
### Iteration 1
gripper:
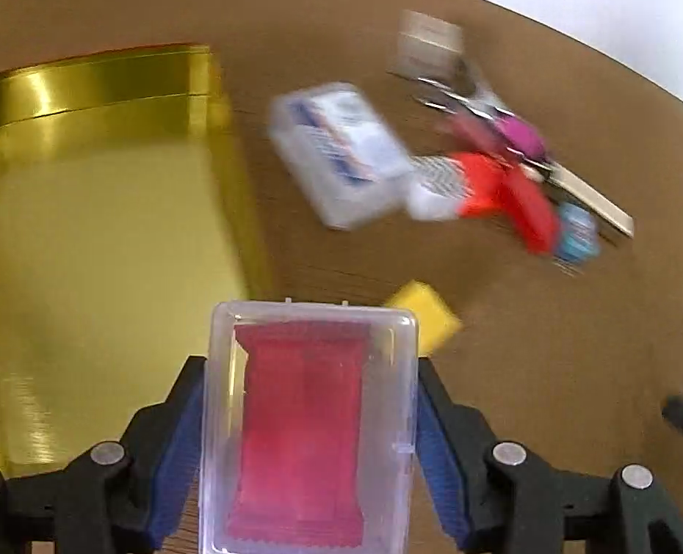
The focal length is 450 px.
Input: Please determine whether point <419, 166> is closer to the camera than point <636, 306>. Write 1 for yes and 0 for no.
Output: 1
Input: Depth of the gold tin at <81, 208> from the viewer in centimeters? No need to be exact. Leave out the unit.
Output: 24

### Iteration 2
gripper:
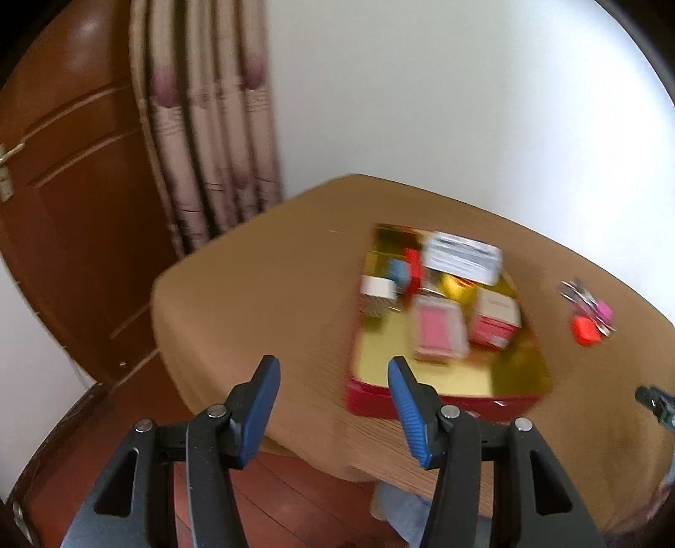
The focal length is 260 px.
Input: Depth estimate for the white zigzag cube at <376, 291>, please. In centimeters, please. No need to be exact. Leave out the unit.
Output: 26
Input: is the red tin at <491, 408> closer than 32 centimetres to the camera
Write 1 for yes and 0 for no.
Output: 1
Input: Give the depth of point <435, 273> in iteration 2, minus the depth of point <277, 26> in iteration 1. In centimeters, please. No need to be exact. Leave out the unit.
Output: -5
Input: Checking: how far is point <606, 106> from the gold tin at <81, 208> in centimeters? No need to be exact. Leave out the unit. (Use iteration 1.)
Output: 51
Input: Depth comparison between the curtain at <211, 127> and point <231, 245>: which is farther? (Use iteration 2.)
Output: curtain at <211, 127>
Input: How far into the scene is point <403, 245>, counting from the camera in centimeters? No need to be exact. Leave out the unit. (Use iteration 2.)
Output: 34
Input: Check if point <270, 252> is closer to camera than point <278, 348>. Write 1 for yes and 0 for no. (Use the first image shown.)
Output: 0
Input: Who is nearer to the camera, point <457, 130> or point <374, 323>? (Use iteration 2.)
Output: point <374, 323>
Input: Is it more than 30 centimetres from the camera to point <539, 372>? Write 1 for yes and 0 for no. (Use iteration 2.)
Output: 0
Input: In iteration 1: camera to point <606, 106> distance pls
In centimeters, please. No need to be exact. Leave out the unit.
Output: 42
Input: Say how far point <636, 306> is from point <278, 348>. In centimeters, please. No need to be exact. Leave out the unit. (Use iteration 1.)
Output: 33
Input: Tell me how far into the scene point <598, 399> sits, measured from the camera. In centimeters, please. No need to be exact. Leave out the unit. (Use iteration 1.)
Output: 27
